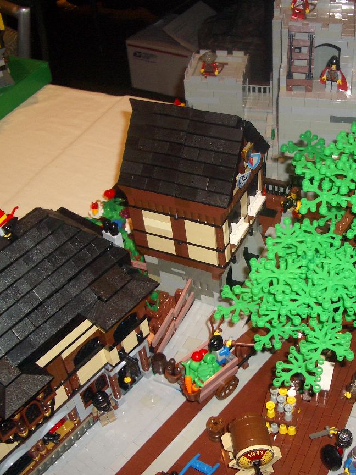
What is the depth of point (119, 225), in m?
0.724
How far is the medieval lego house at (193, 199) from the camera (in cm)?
67.1
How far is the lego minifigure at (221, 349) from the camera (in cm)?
64.4
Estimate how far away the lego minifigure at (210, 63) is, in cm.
87.2
